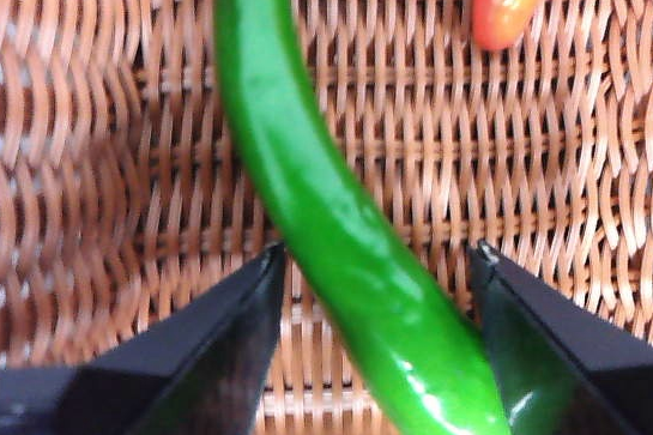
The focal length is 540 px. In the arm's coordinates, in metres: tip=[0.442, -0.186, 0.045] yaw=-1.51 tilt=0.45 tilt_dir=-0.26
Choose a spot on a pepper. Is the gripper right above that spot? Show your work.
Pepper: pixel (312, 186)
Spot straight below the gripper: (378, 260)
Offset right in the image ≈ -0.017 m
Offset up in the image ≈ 0.019 m
Image right, in the arm's axes = (cos(yaw), sin(yaw)) = (cos(-1.51), sin(-1.51)) = (0.061, -0.998)
Image up, in the arm's axes = (-sin(yaw), cos(yaw)) = (0.998, 0.061)
Move = offset right × image right + offset up × image up = -0.017 × (0.061, -0.998) + 0.019 × (0.998, 0.061) = (0.018, 0.018) m
New position = tip + move = (0.442, -0.186) + (0.018, 0.018) = (0.460, -0.168) m
Distance to move = √(0.018² + 0.018²) = 0.025 m
Lined up (within 0.02 m)? 0.025 ≥ 0.02, so no
